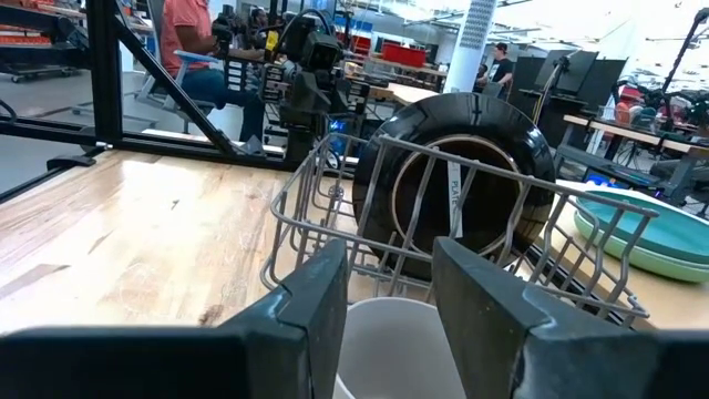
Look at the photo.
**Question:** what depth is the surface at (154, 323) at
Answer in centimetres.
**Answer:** 30.9 cm

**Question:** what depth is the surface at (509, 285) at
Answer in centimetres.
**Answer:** 7.3 cm

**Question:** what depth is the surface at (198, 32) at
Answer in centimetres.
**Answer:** 259.1 cm

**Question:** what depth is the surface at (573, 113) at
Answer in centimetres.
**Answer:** 368.0 cm

